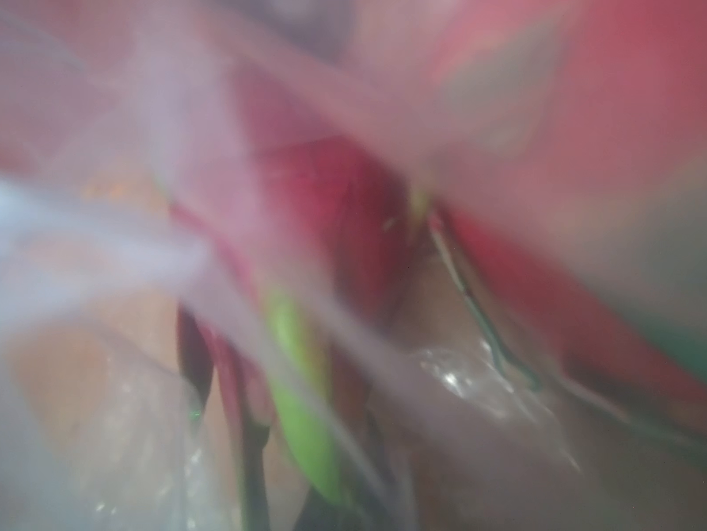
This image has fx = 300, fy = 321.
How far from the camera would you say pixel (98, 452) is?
14.7 cm
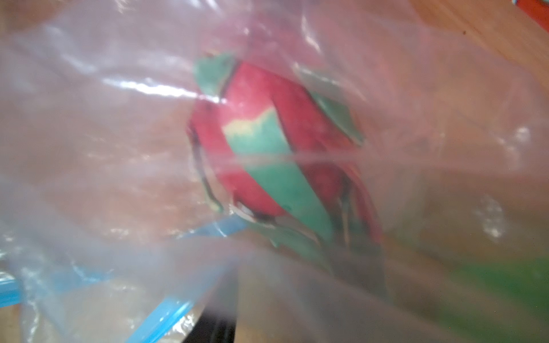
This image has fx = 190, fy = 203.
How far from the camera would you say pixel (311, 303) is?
7.0 cm
